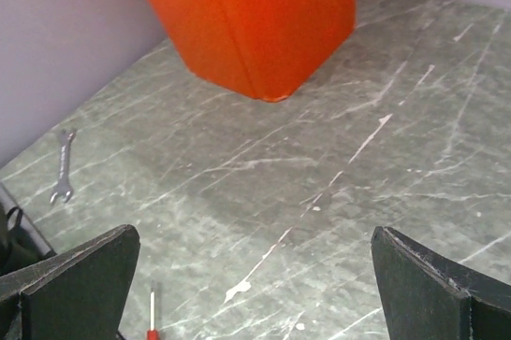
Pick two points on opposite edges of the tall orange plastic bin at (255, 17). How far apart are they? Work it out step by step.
True size ≈ 29.8 cm
Opposite edges: (167, 31), (351, 31)
Size in the image = 351 - 167 = 184 px
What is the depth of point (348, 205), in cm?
48.4
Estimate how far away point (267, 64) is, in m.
0.568
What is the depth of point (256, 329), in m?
0.423
